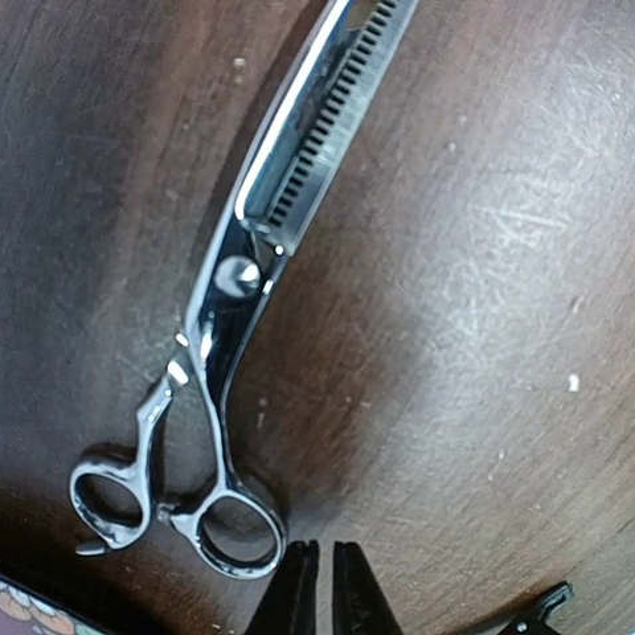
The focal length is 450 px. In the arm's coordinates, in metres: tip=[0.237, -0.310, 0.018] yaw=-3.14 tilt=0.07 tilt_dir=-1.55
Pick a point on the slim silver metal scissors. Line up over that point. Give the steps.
Slim silver metal scissors: pixel (322, 102)
Going straight down, the gripper lands at: (324, 525)
Gap right in the image ≈ 0.000 m
Gap up in the image ≈ 0.094 m
Image right, in the arm's axes = (cos(yaw), sin(yaw)) = (cos(-3.14), sin(-3.14)) = (-1.000, -0.002)
Image up, in the arm's axes = (-sin(yaw), cos(yaw)) = (0.002, -1.000)
Move = gap right · image right + gap up · image up = 0.000 · (-1.000, -0.002) + 0.094 · (0.002, -1.000) = (0.000, -0.094) m
New position = tip + move = (0.237, -0.310) + (0.000, -0.094) = (0.237, -0.404) m
Length of the move = √(0.000² + (-0.094)²) = 0.094 m
Lined up already (within 0.02 m)? 0.094 ≥ 0.02, so no
